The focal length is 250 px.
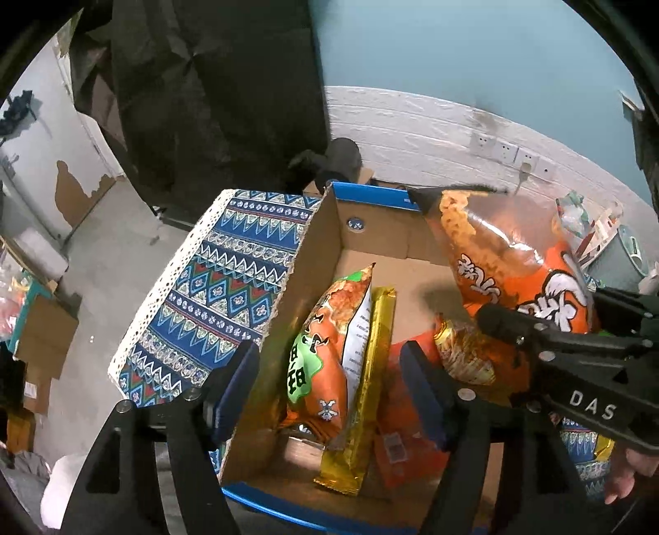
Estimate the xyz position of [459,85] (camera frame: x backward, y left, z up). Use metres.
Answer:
(-0.510, -0.390, 0.571)

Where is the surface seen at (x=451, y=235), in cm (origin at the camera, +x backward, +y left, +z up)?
(-12.0, -6.5, 2.2)

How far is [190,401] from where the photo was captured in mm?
67

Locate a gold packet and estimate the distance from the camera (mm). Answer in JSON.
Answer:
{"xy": [370, 370], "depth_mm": 220}

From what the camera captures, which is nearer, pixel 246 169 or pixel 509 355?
pixel 509 355

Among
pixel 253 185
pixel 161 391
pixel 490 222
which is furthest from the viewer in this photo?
pixel 253 185

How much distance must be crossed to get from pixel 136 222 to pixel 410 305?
1442mm

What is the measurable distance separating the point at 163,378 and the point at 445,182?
98.9 cm

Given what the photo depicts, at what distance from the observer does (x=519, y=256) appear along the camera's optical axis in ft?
0.319

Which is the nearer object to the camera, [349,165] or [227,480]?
[227,480]

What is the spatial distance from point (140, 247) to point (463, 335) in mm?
1295

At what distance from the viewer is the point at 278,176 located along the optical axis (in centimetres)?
67.6

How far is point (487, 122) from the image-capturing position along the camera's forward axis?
563 millimetres

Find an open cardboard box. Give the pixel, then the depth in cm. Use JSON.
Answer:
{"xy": [374, 243], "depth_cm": 32.6}

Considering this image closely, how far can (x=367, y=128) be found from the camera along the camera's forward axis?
77.3 centimetres

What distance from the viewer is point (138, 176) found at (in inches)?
20.01

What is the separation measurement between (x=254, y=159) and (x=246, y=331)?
1.462 feet

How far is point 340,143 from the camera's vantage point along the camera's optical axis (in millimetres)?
808

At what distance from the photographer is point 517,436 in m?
0.052
